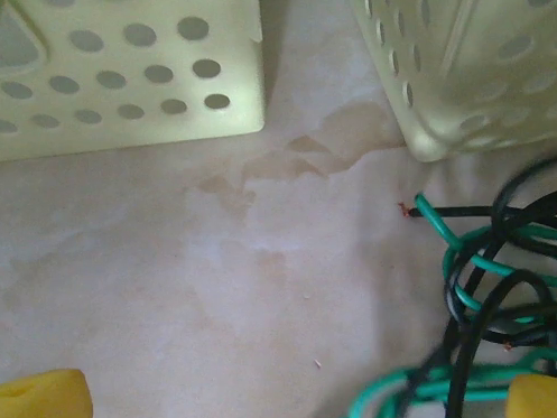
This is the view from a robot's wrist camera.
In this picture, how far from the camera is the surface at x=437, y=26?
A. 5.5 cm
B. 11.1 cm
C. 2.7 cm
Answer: B
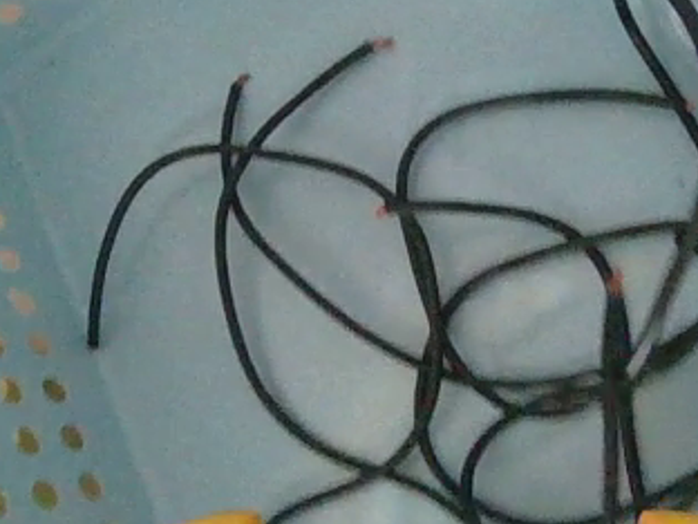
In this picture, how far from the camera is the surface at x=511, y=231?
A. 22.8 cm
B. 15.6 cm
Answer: A
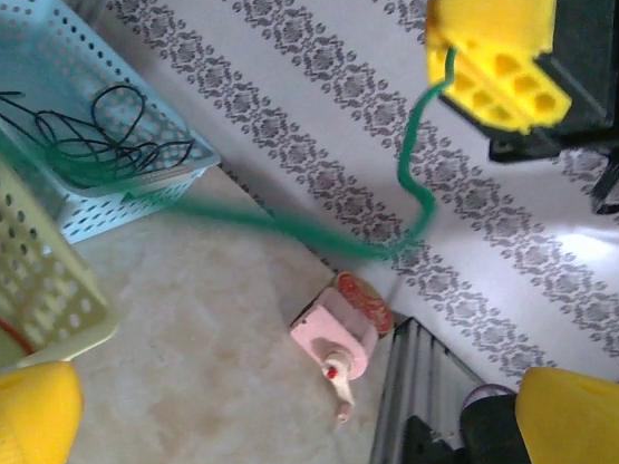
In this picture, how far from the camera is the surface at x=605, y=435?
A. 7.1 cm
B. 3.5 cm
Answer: A
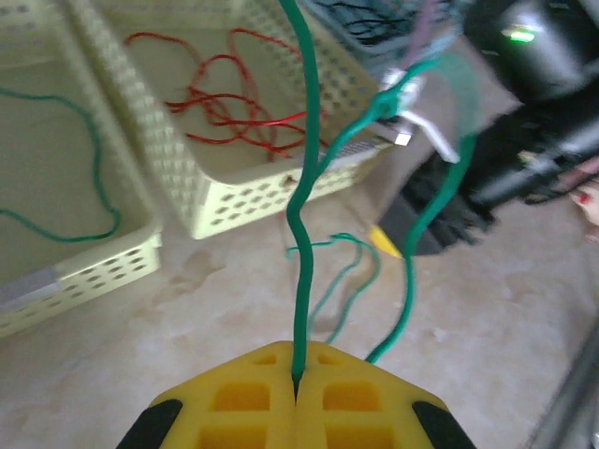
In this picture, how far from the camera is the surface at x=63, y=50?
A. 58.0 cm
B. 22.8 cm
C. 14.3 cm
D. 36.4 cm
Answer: D
